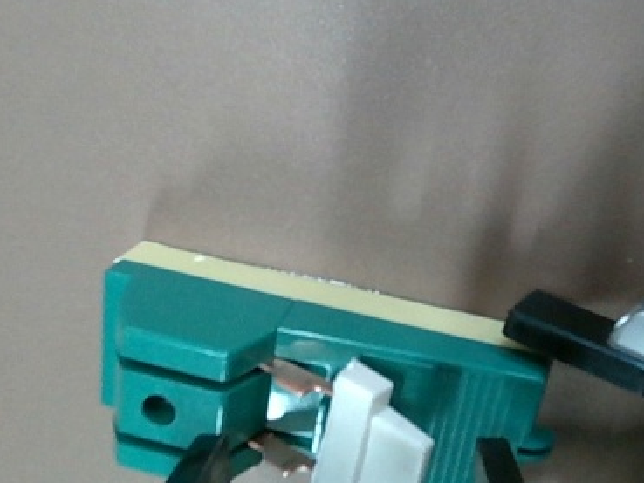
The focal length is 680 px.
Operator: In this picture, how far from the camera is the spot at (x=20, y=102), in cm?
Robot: 19.8 centimetres.
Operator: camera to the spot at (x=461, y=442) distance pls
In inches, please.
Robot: 6.5 inches.
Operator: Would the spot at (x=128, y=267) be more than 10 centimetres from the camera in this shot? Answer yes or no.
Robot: Yes.
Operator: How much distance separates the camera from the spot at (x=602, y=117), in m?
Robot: 0.161 metres.
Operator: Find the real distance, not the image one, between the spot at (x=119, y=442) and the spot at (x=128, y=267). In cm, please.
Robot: 4.5 centimetres.
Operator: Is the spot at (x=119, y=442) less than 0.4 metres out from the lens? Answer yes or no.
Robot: Yes.
